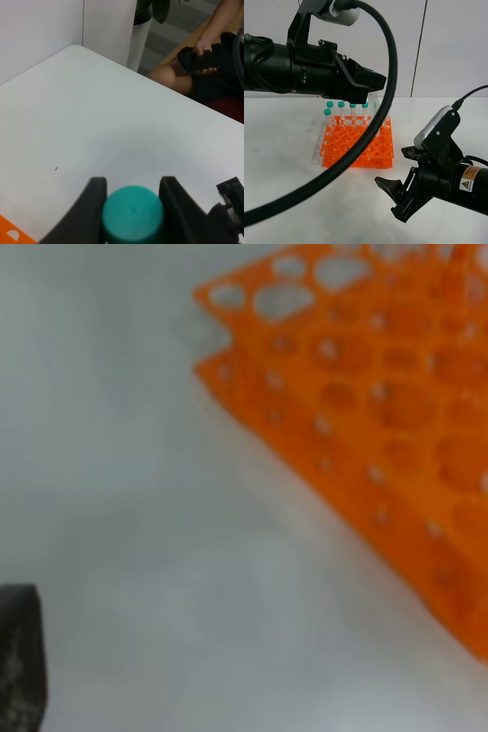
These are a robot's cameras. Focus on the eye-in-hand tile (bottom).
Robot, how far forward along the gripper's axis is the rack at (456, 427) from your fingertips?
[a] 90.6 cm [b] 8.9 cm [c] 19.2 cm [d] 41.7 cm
c
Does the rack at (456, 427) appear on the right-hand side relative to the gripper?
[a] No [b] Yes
b
